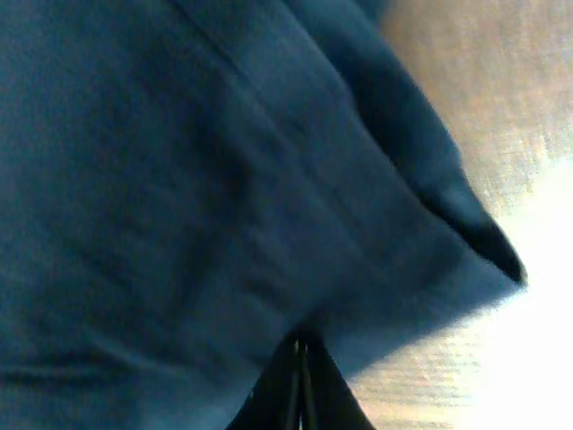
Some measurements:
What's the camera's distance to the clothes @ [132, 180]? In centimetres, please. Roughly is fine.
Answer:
11 cm
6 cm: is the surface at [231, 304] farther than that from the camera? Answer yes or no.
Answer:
yes
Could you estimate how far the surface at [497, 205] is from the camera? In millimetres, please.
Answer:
86 mm
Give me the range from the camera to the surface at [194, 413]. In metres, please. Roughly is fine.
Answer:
0.12 m
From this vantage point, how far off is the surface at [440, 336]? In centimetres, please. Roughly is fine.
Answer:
10 cm
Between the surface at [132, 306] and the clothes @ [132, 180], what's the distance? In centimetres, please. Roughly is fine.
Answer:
4 cm
